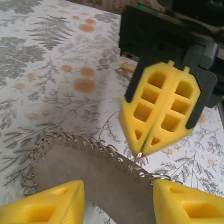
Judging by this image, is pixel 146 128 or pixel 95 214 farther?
pixel 95 214

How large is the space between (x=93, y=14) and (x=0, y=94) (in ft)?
1.24

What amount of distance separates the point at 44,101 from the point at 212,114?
0.30 metres

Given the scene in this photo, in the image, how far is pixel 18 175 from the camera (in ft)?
0.80

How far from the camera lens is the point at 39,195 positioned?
77 millimetres

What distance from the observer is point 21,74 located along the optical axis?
0.36 metres

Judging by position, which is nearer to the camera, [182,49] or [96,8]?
[182,49]

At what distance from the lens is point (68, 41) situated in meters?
0.46

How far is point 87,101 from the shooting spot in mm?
347

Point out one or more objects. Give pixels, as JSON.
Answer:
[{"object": "keyring", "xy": [139, 159]}]

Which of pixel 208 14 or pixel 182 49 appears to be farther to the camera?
pixel 182 49

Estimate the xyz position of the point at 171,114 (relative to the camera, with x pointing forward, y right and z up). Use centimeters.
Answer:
(13.5, 3.9, -0.2)

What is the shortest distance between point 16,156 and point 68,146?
10.9 centimetres

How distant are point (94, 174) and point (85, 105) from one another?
18.8 cm

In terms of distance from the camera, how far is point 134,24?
147 millimetres

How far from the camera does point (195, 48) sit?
13.6cm

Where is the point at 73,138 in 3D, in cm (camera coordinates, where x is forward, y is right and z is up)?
(18.2, -3.3, -2.3)

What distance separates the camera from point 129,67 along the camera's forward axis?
435 millimetres
